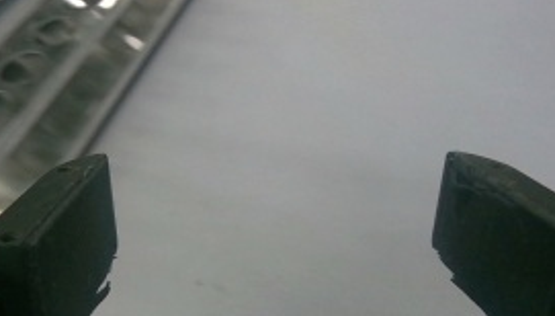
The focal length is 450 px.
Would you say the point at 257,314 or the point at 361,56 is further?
the point at 361,56

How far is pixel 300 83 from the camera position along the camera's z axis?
0.219 metres

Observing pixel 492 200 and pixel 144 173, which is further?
pixel 144 173

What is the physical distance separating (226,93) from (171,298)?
0.105 metres

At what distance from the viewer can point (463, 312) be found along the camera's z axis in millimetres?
147

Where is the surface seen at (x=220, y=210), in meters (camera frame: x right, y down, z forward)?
(-0.023, 0.021, 0.173)

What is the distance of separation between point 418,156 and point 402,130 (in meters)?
0.016

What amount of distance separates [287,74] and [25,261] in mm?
174

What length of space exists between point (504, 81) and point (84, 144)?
192 mm

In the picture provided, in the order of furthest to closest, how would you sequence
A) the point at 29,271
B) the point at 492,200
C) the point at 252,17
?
1. the point at 252,17
2. the point at 492,200
3. the point at 29,271

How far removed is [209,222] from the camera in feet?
0.556

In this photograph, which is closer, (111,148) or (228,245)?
(228,245)

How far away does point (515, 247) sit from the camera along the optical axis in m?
0.083

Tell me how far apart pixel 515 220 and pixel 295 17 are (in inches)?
7.71

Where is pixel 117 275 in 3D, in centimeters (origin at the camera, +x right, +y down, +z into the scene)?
(-5.8, 4.3, 15.5)

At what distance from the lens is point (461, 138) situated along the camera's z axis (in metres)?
0.194

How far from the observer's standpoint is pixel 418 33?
24.1 cm

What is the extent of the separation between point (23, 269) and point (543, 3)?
0.277 metres

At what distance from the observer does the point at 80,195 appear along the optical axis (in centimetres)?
8.2

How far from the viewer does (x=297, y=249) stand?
0.162 meters

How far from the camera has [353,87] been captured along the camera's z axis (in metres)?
0.217

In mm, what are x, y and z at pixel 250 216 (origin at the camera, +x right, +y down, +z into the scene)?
(-11, 23, 171)

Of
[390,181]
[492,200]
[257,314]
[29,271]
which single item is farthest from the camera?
[390,181]
